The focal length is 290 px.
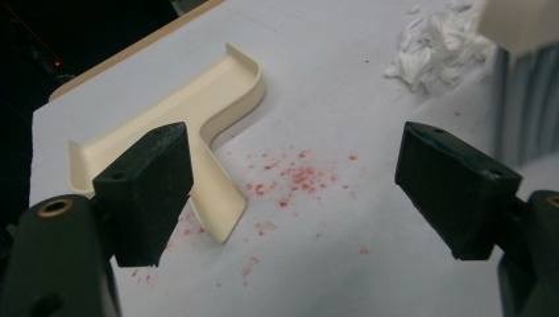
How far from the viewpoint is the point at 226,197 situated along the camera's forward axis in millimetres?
172

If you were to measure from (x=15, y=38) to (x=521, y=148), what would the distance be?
1.953 m

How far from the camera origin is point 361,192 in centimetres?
16.1

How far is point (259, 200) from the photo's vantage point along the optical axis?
17.7 cm

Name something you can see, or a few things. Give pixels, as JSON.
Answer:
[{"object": "dustpan", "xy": [198, 126]}]

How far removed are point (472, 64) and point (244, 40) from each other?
0.720 feet

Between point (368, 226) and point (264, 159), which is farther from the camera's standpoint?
point (264, 159)

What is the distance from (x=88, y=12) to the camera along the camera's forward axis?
1462 millimetres

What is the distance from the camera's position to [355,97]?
209 millimetres

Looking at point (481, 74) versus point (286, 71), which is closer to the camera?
point (481, 74)

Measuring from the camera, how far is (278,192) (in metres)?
0.176

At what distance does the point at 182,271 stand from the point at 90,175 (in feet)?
0.447

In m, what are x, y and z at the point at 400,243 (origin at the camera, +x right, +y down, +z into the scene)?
(0.058, 0.041, 0.138)

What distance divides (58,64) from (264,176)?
192.8 centimetres

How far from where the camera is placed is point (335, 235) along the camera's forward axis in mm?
150

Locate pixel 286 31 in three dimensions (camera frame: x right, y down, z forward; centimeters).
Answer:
(0.7, -13.4, 30.0)

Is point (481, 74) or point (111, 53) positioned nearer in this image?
point (481, 74)

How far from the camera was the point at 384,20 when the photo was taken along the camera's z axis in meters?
0.260
